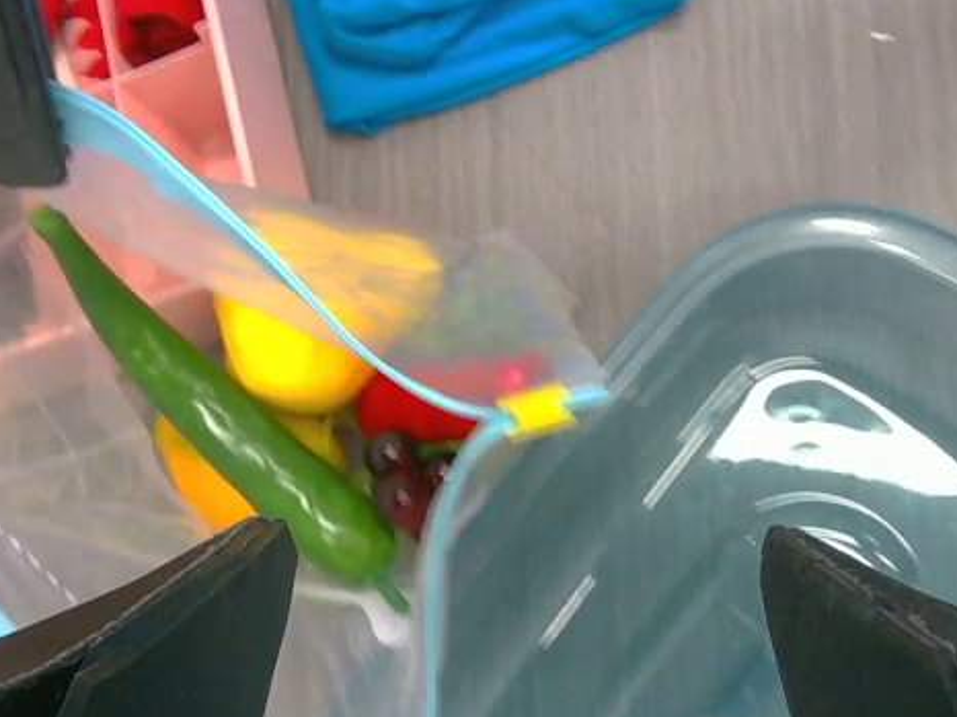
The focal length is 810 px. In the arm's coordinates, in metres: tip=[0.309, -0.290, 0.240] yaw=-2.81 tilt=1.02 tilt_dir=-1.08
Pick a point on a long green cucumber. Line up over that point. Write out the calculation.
Long green cucumber: pixel (224, 424)
Spot straight below the gripper: (652, 543)
Offset right in the image ≈ -0.136 m
Offset up in the image ≈ 0.042 m
Image right, in the arm's axes = (cos(yaw), sin(yaw)) = (cos(-2.81), sin(-2.81)) = (-0.946, -0.326)
Image up, in the arm's axes = (-sin(yaw), cos(yaw)) = (0.326, -0.946)
Move = offset right × image right + offset up × image up = -0.136 × (-0.946, -0.326) + 0.042 × (0.326, -0.946) = (0.142, 0.005) m
Goal = tip + move = (0.309, -0.290) + (0.142, 0.005) = (0.451, -0.285) m
Length of the move = √(0.142² + 0.005²) = 0.142 m
Already lined up (within 0.02 m)? 0.142 ≥ 0.02, so no
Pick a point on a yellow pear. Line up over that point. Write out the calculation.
Yellow pear: pixel (290, 358)
Spot straight below the gripper: (652, 543)
Offset right in the image ≈ -0.113 m
Offset up in the image ≈ 0.065 m
Image right, in the arm's axes = (cos(yaw), sin(yaw)) = (cos(-2.81), sin(-2.81)) = (-0.946, -0.326)
Image up, in the arm's axes = (-sin(yaw), cos(yaw)) = (0.326, -0.946)
Move = offset right × image right + offset up × image up = -0.113 × (-0.946, -0.326) + 0.065 × (0.326, -0.946) = (0.128, -0.025) m
Goal = tip + move = (0.309, -0.290) + (0.128, -0.025) = (0.437, -0.315) m
Length of the move = √(0.128² + (-0.025)²) = 0.130 m
Already lined up (within 0.02 m)? 0.130 ≥ 0.02, so no
